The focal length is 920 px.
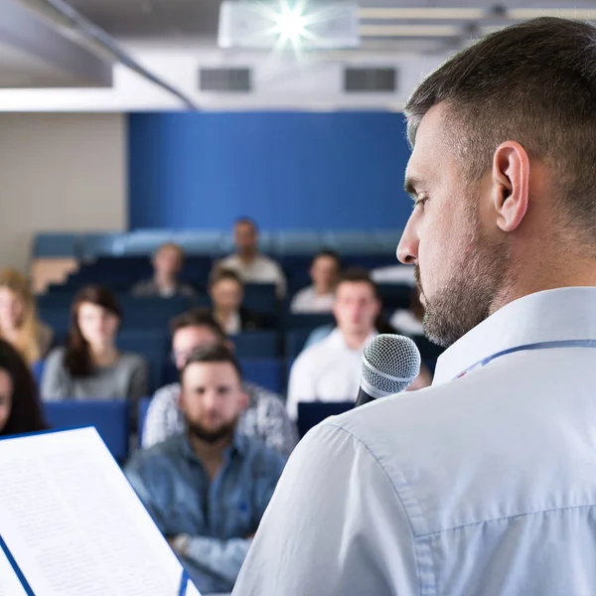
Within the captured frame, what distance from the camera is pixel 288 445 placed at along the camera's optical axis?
4.03 meters

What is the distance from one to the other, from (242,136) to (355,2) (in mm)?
8914

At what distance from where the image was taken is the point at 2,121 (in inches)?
566

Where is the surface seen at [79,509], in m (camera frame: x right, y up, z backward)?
(-0.28, -0.27, -1.19)

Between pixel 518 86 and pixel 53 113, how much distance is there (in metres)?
14.7

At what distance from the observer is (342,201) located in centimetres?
1546

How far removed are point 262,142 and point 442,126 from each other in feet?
47.8

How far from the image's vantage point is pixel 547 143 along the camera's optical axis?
0.83m

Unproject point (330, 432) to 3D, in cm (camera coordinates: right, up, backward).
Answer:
(2, -10, -69)

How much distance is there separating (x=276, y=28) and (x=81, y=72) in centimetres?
225

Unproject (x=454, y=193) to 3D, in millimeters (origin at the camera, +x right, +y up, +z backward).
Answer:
(149, 100, -876)

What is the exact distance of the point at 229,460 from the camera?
338cm

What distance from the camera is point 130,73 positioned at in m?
8.62

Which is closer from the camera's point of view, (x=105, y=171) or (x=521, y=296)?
(x=521, y=296)

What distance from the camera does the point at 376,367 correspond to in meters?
1.15

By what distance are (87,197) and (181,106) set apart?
4.28 metres

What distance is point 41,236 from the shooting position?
14.6m

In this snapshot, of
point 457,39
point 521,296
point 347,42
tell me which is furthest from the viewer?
point 457,39

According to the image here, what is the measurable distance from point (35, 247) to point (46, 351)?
8821mm

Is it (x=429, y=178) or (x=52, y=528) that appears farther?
(x=52, y=528)

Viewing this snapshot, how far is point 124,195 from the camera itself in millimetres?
15062

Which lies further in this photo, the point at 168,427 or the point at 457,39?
the point at 457,39

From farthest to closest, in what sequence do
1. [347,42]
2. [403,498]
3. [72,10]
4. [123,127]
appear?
[123,127], [347,42], [72,10], [403,498]
